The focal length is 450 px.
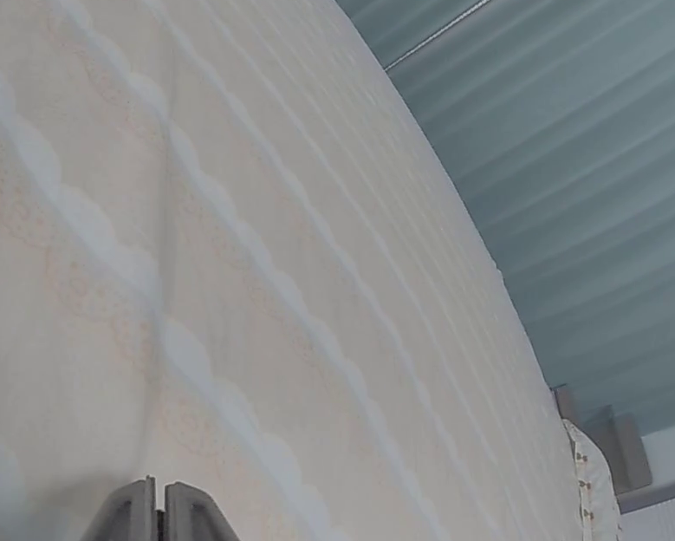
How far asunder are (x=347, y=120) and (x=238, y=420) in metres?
0.403

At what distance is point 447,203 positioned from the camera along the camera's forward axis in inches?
34.57

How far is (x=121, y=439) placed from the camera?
0.358ft

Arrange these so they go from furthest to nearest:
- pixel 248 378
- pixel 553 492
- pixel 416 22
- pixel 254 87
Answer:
pixel 416 22, pixel 553 492, pixel 254 87, pixel 248 378

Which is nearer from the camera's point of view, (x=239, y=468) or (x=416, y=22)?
(x=239, y=468)

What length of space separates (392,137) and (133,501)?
2.176ft

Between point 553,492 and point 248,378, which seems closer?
point 248,378

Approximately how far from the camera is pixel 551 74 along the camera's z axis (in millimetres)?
1299

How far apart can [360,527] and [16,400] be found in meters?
0.170

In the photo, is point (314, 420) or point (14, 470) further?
point (314, 420)

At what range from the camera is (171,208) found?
6.65 inches

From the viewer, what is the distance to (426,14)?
1.280 m

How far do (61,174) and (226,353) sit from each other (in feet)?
0.289

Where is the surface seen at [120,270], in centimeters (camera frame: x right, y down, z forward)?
(-6.8, 0.0, 13.3)

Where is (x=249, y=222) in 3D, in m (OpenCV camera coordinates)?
(-0.042, -0.023, 0.217)

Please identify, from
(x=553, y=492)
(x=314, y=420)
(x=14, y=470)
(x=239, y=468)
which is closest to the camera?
(x=14, y=470)

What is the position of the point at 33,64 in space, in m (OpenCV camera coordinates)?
(-0.107, -0.080, 0.131)

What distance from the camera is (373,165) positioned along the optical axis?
492mm

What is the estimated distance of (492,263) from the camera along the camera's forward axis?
45.90 inches

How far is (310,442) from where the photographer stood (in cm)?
19.0

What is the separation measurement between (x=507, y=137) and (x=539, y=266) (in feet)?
1.452

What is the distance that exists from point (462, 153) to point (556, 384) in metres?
0.972

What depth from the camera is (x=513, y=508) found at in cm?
48.6
